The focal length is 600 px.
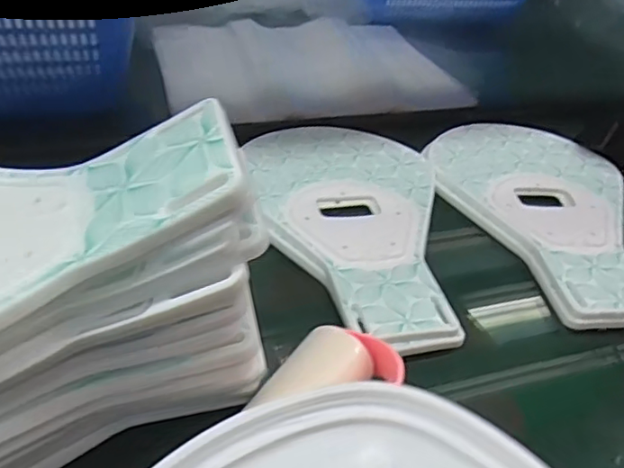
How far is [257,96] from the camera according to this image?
2.010ft

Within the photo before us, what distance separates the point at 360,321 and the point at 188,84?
1.155 ft

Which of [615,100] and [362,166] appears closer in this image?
[362,166]

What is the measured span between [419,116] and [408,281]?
10.06 inches

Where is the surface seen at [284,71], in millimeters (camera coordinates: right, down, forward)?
(-29, -177, 649)

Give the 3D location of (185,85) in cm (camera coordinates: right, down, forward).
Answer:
(-13.1, -15.4, 61.2)

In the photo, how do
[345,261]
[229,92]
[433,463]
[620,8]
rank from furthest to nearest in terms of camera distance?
[620,8] > [229,92] > [345,261] > [433,463]

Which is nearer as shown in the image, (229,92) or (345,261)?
(345,261)

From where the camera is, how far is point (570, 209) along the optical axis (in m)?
0.502

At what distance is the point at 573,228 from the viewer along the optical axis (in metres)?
0.473

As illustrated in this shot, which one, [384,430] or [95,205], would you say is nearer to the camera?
[384,430]

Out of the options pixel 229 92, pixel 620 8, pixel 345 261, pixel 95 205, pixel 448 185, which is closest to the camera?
pixel 95 205

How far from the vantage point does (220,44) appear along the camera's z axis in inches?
26.93

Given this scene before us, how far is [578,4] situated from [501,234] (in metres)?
0.889

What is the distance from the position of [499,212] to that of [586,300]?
0.345 ft

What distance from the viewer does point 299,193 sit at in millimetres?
478

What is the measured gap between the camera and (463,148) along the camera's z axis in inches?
21.86

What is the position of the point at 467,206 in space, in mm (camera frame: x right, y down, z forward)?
(128, -23, 490)

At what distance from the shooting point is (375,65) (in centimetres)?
67.9

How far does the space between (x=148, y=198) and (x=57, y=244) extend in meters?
0.039

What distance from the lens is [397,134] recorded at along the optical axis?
570mm

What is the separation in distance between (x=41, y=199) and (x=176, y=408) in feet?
0.447

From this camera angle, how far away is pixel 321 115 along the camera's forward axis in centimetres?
60.0
